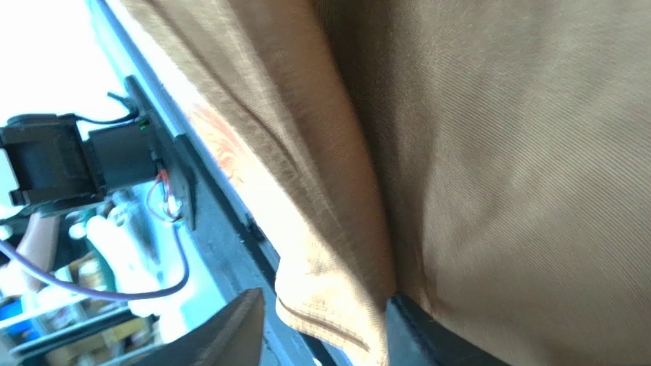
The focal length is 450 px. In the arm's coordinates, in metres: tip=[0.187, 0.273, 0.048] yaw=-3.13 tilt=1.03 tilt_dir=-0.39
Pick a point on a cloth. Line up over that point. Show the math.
Cloth: at (512, 147)
Where the gripper would land: (357, 283)
Gap right in the image ≈ 0.035 m
Gap up in the image ≈ 0.055 m
Image right, in the arm's axes = (cos(yaw), sin(yaw)) = (cos(-3.13), sin(-3.13)) = (-1.000, -0.012)
Image up, in the arm's axes = (-sin(yaw), cos(yaw)) = (0.012, -1.000)
Move = gap right * image right + gap up * image up = 0.035 * (-1.000, -0.012) + 0.055 * (0.012, -1.000) = (-0.034, -0.055) m
Target = tip + move = (0.187, 0.273) + (-0.034, -0.055) = (0.153, 0.218) m
Length of the move = sqrt((-0.034)^2 + (-0.055)^2) = 0.065 m
Lined up before moving (within 0.02 m)? 0.065 >= 0.02, so no
